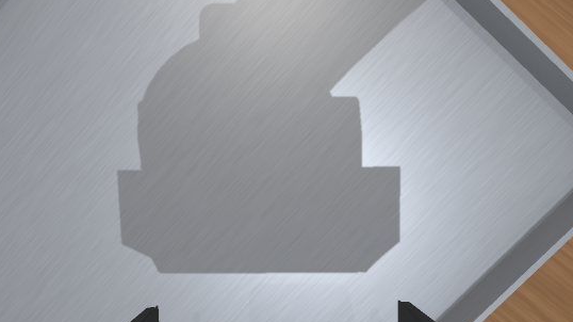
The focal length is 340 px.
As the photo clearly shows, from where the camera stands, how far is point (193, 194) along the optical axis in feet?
0.510

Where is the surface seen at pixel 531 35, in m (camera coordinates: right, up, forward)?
(0.095, 0.049, 0.137)

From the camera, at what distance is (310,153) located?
155 mm

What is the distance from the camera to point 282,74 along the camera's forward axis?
5.99 inches

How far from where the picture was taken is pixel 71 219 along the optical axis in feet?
0.512

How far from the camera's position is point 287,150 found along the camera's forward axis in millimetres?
154

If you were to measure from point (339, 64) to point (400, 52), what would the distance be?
2.7 centimetres

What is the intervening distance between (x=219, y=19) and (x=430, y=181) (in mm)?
119

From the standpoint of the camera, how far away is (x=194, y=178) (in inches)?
6.10

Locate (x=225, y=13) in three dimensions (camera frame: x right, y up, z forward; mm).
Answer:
(-27, 65, 150)

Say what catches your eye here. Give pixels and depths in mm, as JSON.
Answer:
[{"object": "tray", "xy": [245, 163], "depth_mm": 155}]

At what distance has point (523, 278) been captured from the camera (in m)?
0.143

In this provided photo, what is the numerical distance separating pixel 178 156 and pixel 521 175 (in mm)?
155

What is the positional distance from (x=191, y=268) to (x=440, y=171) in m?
0.123

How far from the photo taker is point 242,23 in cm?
15.1
